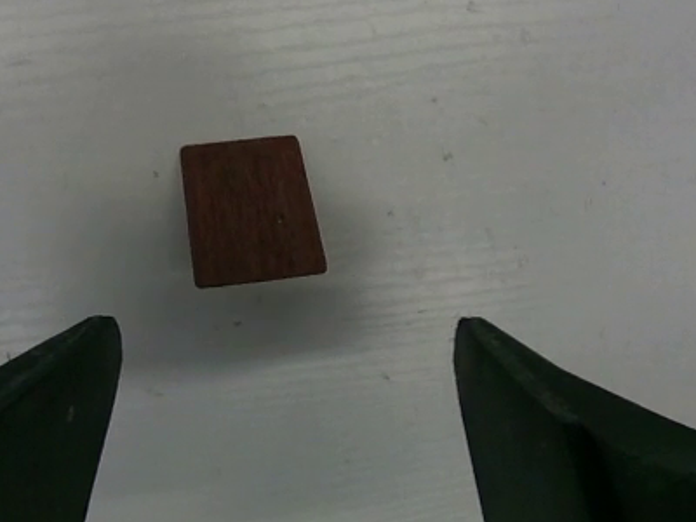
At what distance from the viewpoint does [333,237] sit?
181 millimetres

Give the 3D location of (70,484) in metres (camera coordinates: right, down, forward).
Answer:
(-0.050, 0.040, 0.119)

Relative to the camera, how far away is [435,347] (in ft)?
0.642

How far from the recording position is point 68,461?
0.119m

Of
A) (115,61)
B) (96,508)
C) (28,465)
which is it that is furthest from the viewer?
(96,508)

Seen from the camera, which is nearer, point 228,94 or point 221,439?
point 228,94

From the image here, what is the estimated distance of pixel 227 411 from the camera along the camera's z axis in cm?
18.6

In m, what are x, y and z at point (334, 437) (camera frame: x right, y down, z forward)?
(-0.004, 0.051, 0.196)

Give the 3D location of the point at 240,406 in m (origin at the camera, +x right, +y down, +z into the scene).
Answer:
(-0.030, 0.040, 0.186)

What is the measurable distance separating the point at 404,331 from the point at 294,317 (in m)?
0.032

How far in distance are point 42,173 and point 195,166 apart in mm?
38

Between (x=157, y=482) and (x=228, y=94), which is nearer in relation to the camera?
(x=228, y=94)

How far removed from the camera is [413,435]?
20.1 centimetres

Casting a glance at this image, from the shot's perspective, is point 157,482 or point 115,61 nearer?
point 115,61

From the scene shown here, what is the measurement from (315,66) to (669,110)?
0.334 feet

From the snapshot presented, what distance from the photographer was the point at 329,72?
0.170 m

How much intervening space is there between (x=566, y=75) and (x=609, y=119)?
1.8 centimetres

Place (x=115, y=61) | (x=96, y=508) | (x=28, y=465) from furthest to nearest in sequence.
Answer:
(x=96, y=508)
(x=115, y=61)
(x=28, y=465)

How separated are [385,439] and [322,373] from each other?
29 millimetres

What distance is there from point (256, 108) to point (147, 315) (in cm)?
6.0

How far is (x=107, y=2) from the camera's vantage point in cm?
15.4

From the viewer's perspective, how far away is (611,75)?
18.7cm

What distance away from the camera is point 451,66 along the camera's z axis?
17.6cm
